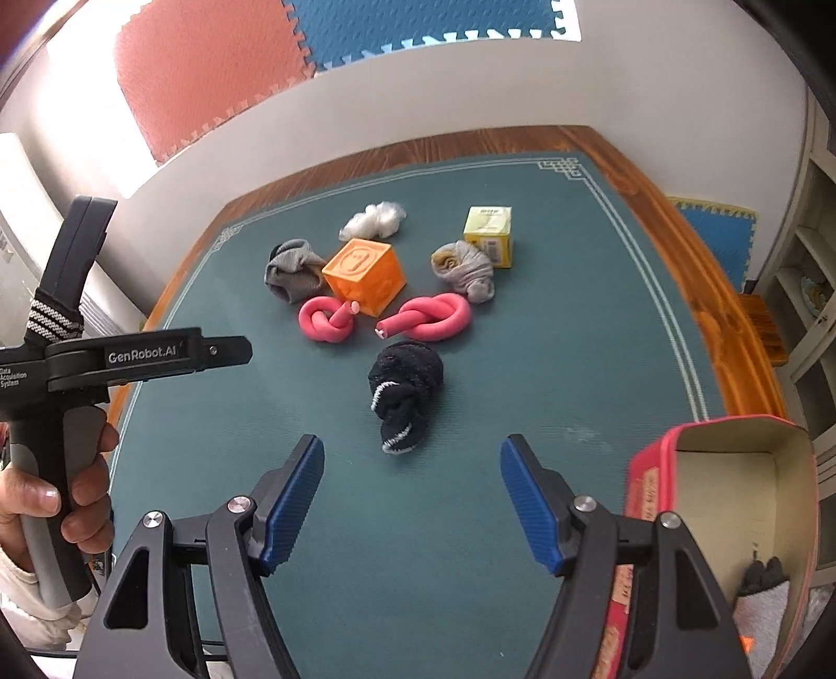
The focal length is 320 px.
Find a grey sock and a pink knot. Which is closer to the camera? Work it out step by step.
Grey sock: at (294, 267), depth ≈ 33.5 cm
Pink knot: at (425, 319), depth ≈ 28.5 cm
Comparison: 28.5 < 33.5
Closer: pink knot
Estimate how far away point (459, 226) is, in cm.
37.4
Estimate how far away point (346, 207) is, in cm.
48.1
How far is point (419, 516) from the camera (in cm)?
20.9
